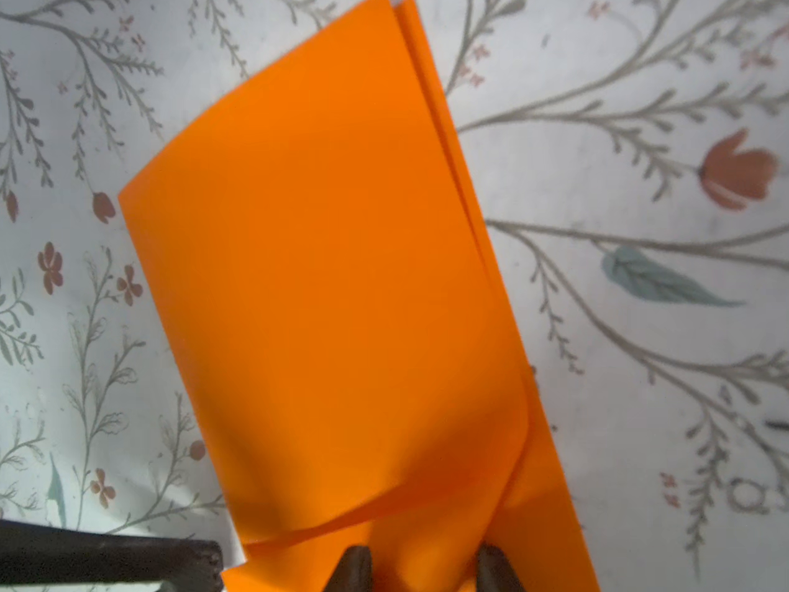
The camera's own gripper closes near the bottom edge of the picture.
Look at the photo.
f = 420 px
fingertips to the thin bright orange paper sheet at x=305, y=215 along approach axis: 4.4 centimetres.
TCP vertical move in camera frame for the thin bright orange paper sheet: Up.
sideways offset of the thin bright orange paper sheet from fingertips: Left: 2.8 centimetres.
